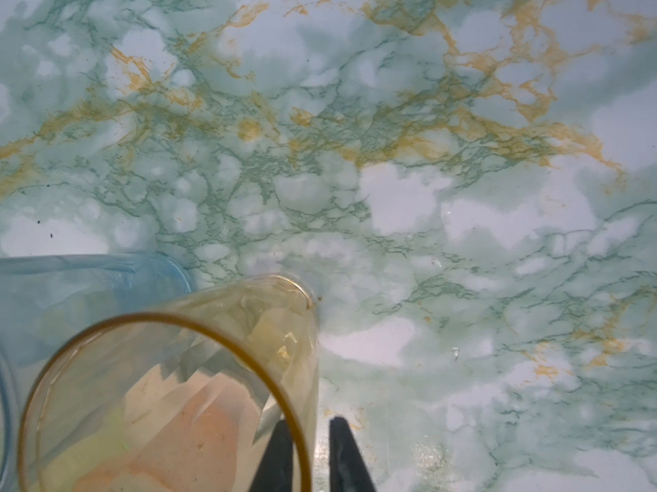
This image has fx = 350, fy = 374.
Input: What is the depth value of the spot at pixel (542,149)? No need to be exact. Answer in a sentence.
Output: From the viewpoint of this photo, the spot at pixel (542,149) is 21 cm away.
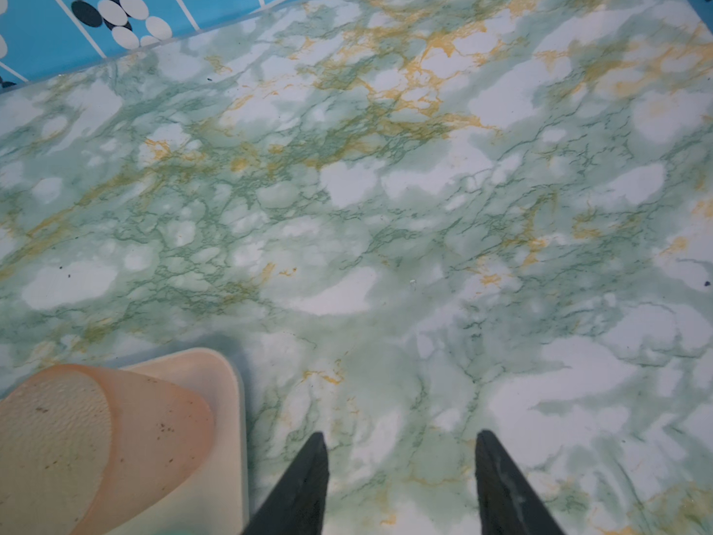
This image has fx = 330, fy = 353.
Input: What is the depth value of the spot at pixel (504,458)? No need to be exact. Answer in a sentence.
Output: From the viewpoint of this photo, the spot at pixel (504,458) is 7 cm away.
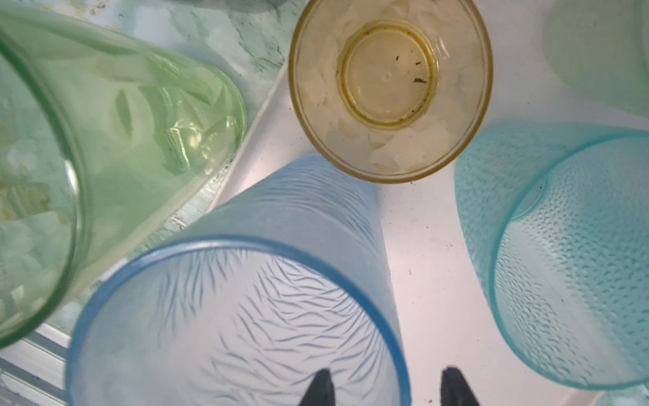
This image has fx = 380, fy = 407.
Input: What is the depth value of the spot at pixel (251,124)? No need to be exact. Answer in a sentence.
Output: From the viewpoint of this photo, the spot at pixel (251,124) is 22 cm away.
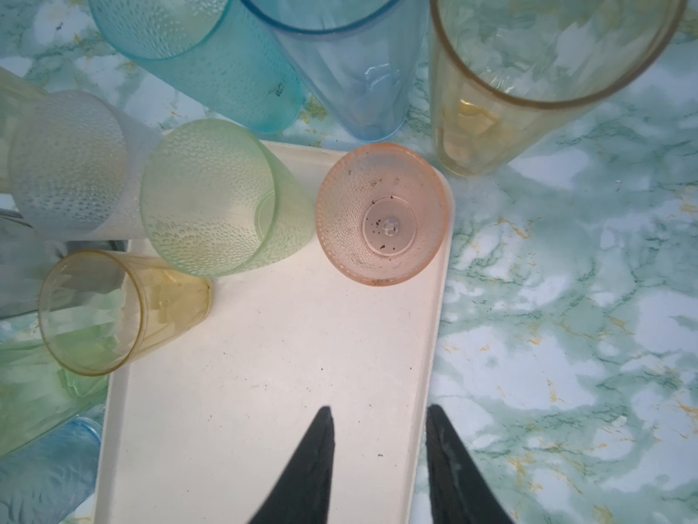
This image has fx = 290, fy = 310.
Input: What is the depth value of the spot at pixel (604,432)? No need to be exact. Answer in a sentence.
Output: From the viewpoint of this photo, the spot at pixel (604,432) is 21 cm away.
